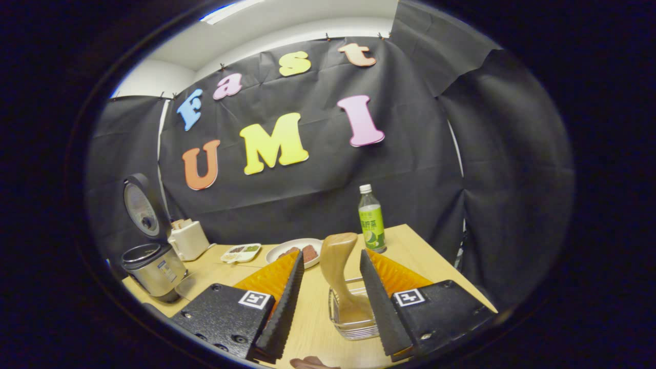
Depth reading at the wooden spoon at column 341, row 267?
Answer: 138mm
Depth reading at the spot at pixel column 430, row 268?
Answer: 275mm
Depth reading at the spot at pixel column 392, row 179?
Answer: 712mm
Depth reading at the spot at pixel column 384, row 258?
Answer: 122mm
